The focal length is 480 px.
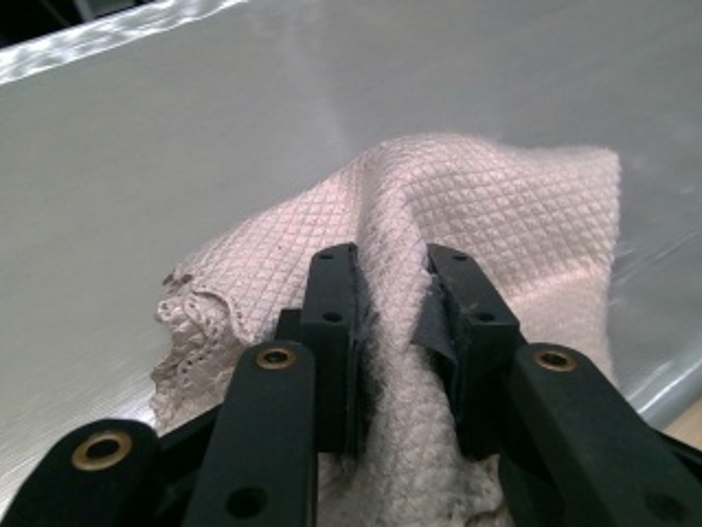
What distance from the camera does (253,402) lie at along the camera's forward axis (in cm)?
6.4

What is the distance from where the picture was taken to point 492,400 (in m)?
0.082

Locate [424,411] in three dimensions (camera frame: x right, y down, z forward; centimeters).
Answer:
(1.3, 2.6, 8.4)

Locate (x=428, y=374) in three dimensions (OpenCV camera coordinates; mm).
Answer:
(14, 20, 88)

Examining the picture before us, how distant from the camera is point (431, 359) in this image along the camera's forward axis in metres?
0.090

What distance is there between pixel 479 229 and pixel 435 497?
84 mm

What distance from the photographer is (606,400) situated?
0.063 m

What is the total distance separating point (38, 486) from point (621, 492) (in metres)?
0.064

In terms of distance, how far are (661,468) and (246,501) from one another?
45 millimetres

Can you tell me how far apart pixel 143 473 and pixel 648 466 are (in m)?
0.058

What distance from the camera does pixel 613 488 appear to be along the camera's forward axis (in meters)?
0.049

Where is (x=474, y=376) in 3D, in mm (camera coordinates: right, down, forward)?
(21, 19, 81)

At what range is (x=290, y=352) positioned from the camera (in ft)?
0.247

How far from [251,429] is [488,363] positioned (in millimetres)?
42

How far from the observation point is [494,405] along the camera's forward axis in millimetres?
82

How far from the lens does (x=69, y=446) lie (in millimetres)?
60

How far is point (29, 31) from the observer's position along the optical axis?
5.943ft
